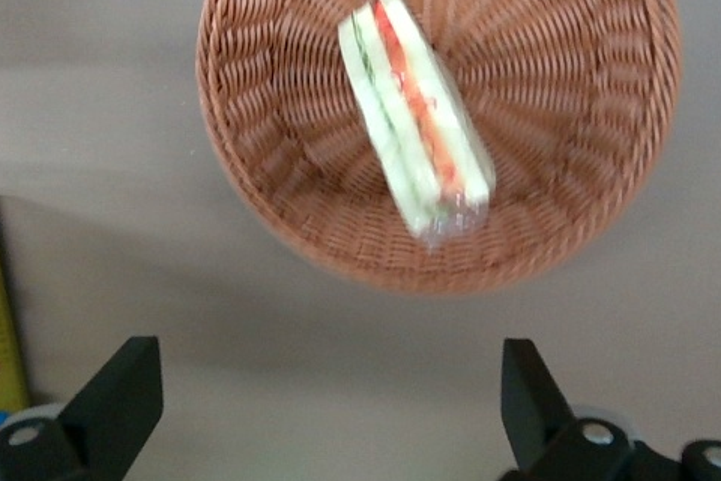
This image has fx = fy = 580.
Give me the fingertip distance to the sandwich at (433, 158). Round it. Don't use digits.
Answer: Sixteen centimetres.
